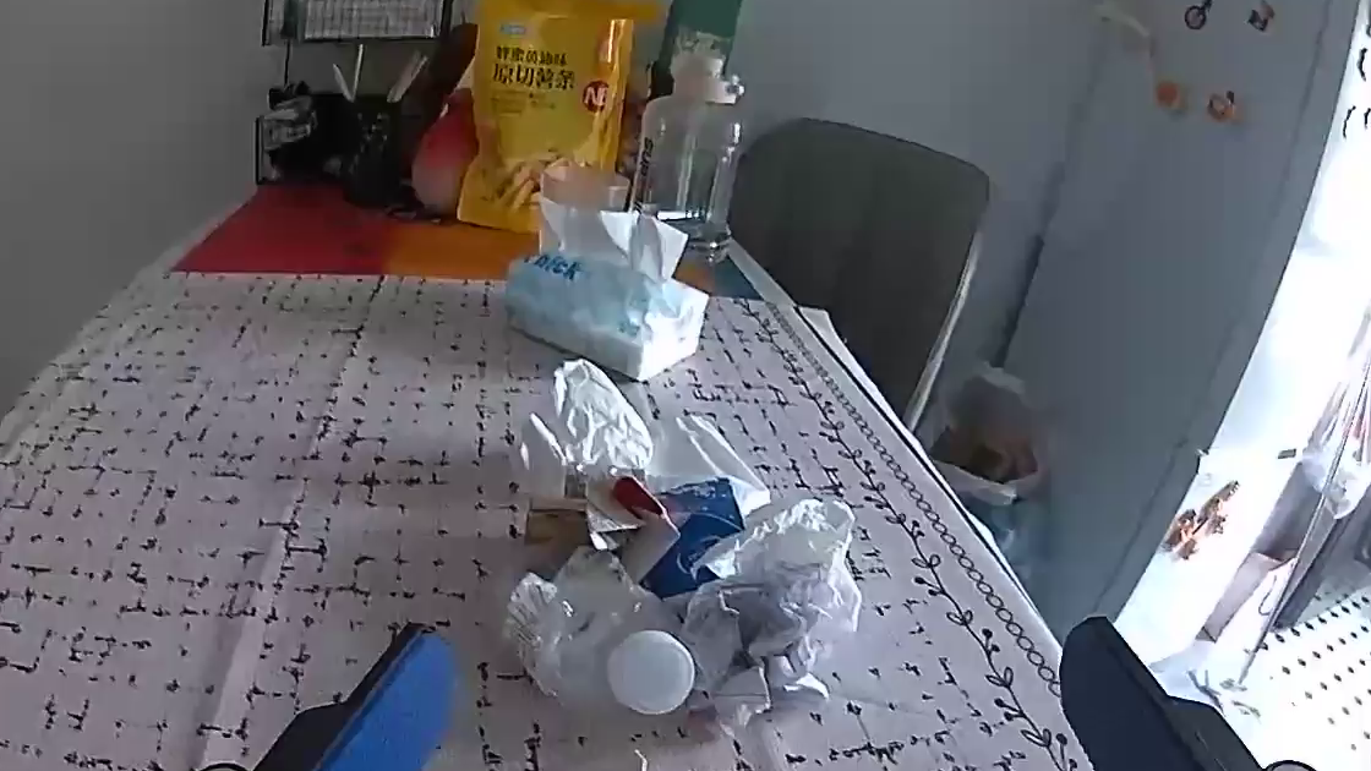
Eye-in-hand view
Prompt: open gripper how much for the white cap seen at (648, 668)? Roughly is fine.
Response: Roughly 0.03 m.

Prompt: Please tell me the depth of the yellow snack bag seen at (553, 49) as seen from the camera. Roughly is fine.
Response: Roughly 0.76 m.

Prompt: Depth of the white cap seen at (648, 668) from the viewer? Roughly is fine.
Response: Roughly 0.27 m.

